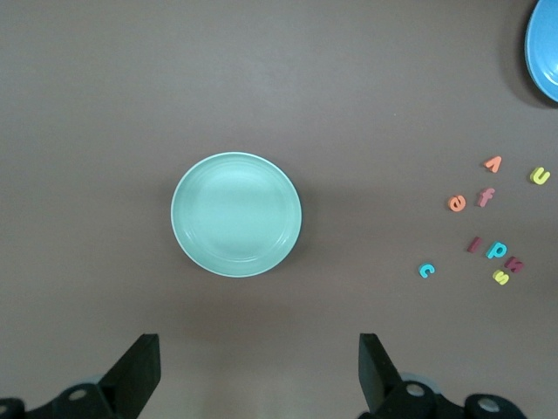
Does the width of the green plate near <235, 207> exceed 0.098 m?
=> yes
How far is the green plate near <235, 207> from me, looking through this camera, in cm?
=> 53.1 cm
